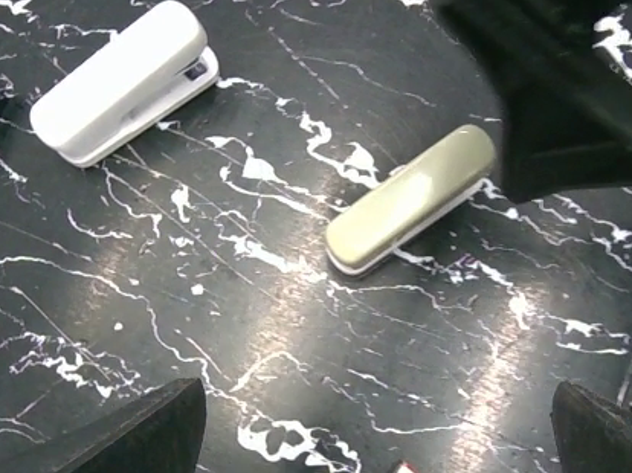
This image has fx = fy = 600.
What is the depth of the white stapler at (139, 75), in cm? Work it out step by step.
Actual size: about 10.4 cm
Edges: (43, 141), (204, 31)
Apparent size = sqrt((204 - 43)^2 + (141 - 31)^2) = 195 px
Distance from the camera = focal length * actual size / apparent size = 600 * 10.4 / 195 = 32.0 cm
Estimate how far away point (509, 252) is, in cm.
36.4
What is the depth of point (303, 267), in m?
0.35
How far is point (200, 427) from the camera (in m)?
0.15
